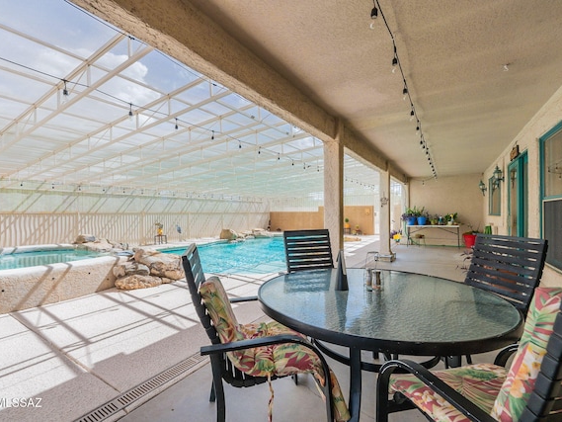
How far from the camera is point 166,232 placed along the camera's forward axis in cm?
1530

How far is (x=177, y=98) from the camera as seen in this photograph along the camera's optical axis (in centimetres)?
541

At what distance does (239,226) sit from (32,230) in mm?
10787

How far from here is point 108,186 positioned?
13.1 m

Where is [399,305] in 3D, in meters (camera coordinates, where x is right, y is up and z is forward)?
(0.63, -0.50, 1.52)

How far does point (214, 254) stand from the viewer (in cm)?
1089

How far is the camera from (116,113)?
591 centimetres

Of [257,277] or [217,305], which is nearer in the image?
[217,305]

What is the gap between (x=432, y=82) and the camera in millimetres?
3044

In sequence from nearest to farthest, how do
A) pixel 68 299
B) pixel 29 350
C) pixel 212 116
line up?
pixel 29 350, pixel 68 299, pixel 212 116

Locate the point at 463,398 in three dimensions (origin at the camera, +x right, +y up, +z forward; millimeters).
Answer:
(554, -571, 877)

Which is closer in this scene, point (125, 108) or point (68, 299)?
point (68, 299)

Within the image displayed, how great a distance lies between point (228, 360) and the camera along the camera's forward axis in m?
1.39

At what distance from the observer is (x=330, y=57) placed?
2528mm

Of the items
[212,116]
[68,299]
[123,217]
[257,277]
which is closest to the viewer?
[68,299]

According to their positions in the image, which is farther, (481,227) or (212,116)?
(481,227)

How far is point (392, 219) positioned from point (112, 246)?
12.6 metres

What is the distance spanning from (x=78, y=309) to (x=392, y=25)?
4.34 m

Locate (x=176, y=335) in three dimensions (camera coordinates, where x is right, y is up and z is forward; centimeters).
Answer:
(-98, -116, 259)

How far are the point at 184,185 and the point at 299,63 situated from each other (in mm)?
12100

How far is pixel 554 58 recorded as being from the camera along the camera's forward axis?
2618mm

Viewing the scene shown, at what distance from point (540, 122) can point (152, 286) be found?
6.11 m

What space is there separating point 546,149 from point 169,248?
38.4 feet
